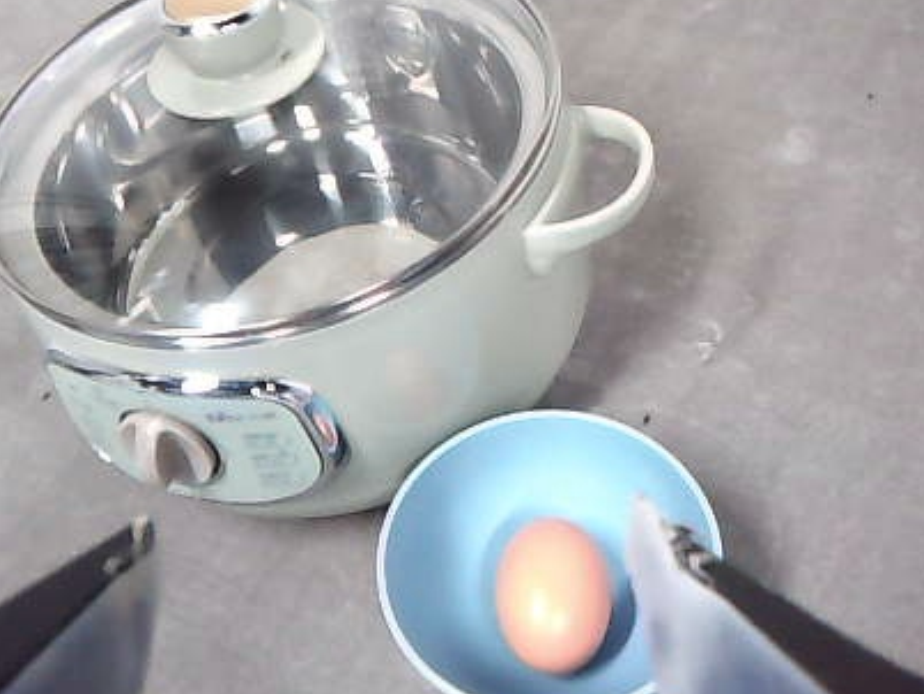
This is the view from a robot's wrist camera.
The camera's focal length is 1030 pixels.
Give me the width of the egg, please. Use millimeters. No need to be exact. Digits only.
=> 41
